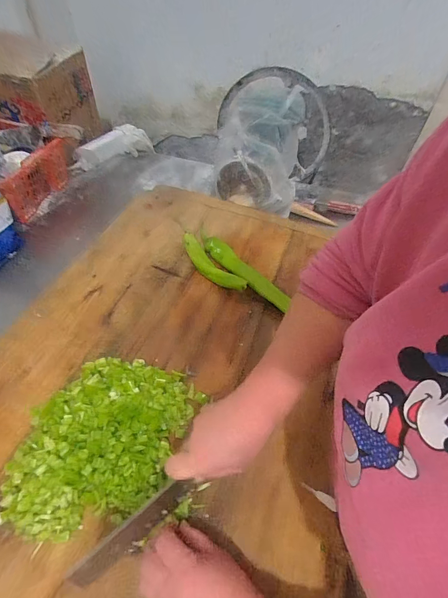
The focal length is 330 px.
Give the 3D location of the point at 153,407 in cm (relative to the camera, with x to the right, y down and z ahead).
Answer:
(-9.8, 15.2, 45.9)

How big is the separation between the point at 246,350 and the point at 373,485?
0.348 metres

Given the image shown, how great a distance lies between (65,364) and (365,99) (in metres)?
1.115

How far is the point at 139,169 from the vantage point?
3.408 ft

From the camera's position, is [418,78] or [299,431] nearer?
[299,431]

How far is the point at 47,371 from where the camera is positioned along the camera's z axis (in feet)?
1.670

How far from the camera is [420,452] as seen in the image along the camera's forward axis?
18.1 centimetres

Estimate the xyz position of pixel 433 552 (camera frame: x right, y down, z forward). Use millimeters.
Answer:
(110, 134, 174)

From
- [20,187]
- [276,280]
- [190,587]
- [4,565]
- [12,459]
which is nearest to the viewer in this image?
[190,587]

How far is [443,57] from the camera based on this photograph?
0.918 meters

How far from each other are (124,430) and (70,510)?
0.339 ft

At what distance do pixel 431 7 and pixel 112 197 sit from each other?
96.2 cm

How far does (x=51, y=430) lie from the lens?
1.414ft

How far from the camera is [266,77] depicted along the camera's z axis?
82.9 cm

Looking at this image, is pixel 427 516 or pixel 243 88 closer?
pixel 427 516

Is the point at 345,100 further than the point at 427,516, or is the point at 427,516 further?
the point at 345,100

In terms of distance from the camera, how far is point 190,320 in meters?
0.588

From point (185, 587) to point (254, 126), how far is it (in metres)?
0.819

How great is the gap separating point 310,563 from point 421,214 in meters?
0.388

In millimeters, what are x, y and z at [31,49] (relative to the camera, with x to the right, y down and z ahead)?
(-503, -651, 861)

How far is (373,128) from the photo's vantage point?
107.1 centimetres

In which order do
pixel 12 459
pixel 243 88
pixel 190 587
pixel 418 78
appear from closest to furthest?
pixel 190 587 → pixel 12 459 → pixel 243 88 → pixel 418 78

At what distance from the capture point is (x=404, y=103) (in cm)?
99.3
